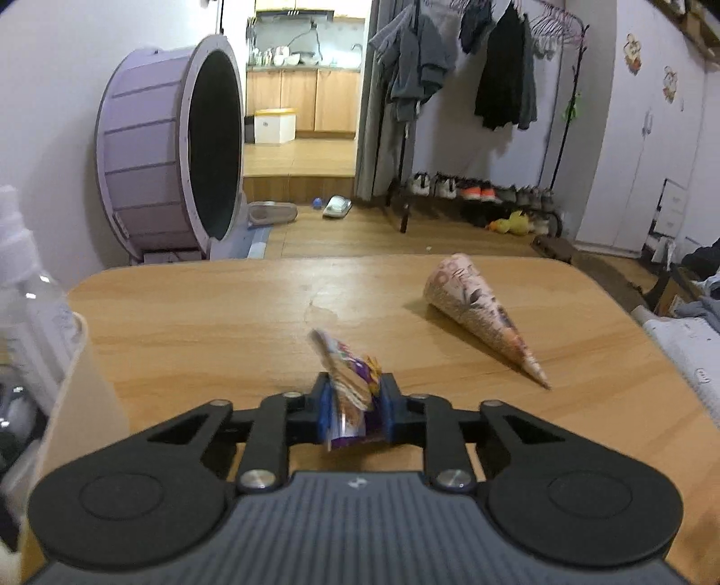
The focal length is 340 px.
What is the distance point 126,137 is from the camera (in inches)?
25.45

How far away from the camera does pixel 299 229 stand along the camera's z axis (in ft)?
5.31

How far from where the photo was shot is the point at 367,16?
54.22 inches

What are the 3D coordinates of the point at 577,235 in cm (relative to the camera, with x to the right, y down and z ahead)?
(131.1, -39.9, 165.6)

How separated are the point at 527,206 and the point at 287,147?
1.94 m

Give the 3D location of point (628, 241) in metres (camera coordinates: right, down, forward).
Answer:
(1.863, -0.414, 1.711)

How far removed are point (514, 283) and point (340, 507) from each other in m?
0.31

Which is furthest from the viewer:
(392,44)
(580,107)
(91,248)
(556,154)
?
(556,154)

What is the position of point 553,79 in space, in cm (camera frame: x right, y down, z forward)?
(127.0, -143.2, 152.3)

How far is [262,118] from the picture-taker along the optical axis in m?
2.59

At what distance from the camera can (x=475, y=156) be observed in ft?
5.97

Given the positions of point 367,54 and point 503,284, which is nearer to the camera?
point 503,284

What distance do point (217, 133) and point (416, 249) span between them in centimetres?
108.3

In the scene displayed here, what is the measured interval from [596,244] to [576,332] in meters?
2.00

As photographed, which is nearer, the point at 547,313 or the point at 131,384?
the point at 131,384

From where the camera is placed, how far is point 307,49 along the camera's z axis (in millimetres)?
2859

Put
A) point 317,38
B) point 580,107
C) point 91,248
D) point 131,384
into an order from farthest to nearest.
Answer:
point 317,38, point 580,107, point 91,248, point 131,384

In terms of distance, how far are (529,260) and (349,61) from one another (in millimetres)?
3676

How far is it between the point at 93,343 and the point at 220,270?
0.13 m

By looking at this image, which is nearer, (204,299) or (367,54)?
(204,299)

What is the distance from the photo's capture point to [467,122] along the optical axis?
1.70 metres

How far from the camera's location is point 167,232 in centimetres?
84.8

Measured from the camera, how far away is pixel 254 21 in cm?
239.3
